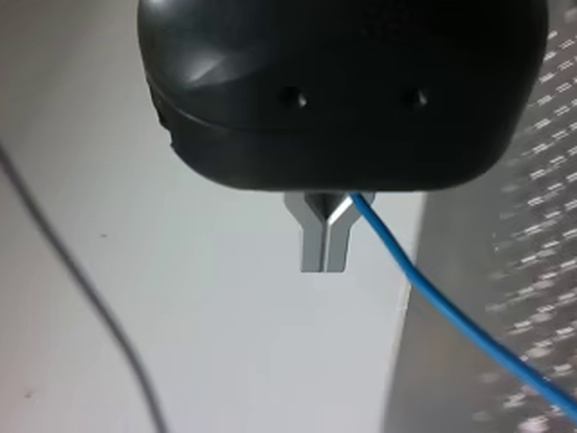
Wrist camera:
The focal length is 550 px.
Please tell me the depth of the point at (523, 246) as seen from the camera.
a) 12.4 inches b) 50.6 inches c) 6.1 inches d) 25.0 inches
a) 12.4 inches
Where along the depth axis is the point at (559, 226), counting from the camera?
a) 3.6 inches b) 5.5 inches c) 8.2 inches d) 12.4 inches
d) 12.4 inches
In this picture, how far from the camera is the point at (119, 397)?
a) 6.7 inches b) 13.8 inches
b) 13.8 inches
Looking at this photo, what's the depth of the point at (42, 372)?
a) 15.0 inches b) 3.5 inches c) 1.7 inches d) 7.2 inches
a) 15.0 inches
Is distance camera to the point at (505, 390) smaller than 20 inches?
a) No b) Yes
b) Yes
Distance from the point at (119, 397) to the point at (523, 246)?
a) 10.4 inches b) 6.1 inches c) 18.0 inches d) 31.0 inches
a) 10.4 inches
